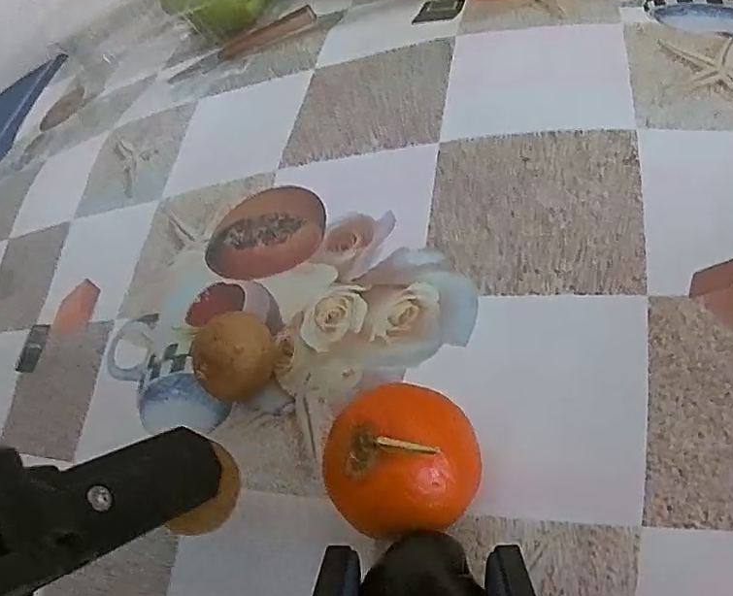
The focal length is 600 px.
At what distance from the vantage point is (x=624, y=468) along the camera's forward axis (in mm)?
126

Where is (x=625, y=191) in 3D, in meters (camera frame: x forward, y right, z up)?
(0.163, 0.075, 0.034)

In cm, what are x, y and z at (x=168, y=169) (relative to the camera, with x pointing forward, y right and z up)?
(26.8, -9.3, 6.3)

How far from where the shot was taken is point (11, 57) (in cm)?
51.8

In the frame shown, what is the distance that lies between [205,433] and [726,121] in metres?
0.20

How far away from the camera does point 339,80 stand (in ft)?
0.80

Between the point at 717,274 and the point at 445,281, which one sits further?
the point at 445,281

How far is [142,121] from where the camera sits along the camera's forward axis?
0.30 metres

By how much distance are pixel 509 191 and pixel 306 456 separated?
10.0cm

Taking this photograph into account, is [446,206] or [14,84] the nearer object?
[446,206]

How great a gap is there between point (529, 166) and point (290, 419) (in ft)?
0.35

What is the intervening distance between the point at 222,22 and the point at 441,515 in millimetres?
305

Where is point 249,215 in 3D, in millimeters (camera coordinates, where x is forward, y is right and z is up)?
(225, -45, 33)

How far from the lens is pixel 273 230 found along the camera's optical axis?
8.47 inches

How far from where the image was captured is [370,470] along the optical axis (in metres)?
0.12

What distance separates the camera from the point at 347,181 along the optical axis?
211mm

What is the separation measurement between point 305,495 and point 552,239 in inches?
3.96

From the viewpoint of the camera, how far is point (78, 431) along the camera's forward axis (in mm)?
211

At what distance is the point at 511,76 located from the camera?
8.06 inches

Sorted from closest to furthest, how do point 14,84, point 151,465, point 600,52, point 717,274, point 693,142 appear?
1. point 151,465
2. point 717,274
3. point 693,142
4. point 600,52
5. point 14,84

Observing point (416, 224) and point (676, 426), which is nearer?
point (676, 426)

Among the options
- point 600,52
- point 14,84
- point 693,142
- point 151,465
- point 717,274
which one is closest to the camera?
point 151,465

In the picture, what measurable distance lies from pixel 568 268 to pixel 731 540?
0.275 ft
